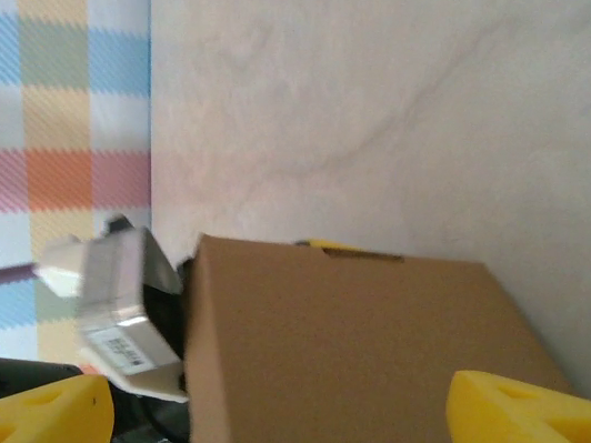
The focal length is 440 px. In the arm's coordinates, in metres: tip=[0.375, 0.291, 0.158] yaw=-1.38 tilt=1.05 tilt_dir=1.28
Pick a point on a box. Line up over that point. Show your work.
Box: pixel (324, 354)
Where the gripper would land: (588, 305)
Gap right in the image ~ -0.027 m
Gap up in the image ~ -0.005 m
Image right, in the arm's axes = (cos(yaw), sin(yaw)) = (cos(-1.38), sin(-1.38)) = (0.190, -0.982)
Image up, in the arm's axes = (-sin(yaw), cos(yaw)) = (0.982, 0.190)
Move = gap right * image right + gap up * image up = -0.027 * (0.190, -0.982) + (-0.005) * (0.982, 0.190) = (-0.010, 0.026) m
New position = tip + move = (0.375, 0.291) + (-0.010, 0.026) = (0.365, 0.317) m
Length of the move = sqrt((-0.010)**2 + 0.026**2) = 0.028 m
Lined up already (within 0.02 m)? 0.028 >= 0.02, so no
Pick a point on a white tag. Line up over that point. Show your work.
White tag: pixel (114, 345)
Where the gripper would land: (588, 305)
Gap right in the image ~ -0.075 m
Gap up in the image ~ -0.006 m
Image right, in the arm's axes = (cos(yaw), sin(yaw)) = (cos(-1.38), sin(-1.38)) = (0.190, -0.982)
Image up, in the arm's axes = (-sin(yaw), cos(yaw)) = (0.982, 0.190)
Move = gap right * image right + gap up * image up = -0.075 * (0.190, -0.982) + (-0.006) * (0.982, 0.190) = (-0.020, 0.073) m
New position = tip + move = (0.375, 0.291) + (-0.020, 0.073) = (0.355, 0.364) m
Length of the move = sqrt((-0.020)**2 + 0.073**2) = 0.076 m
Lined up already (within 0.02 m)? 0.076 >= 0.02, so no
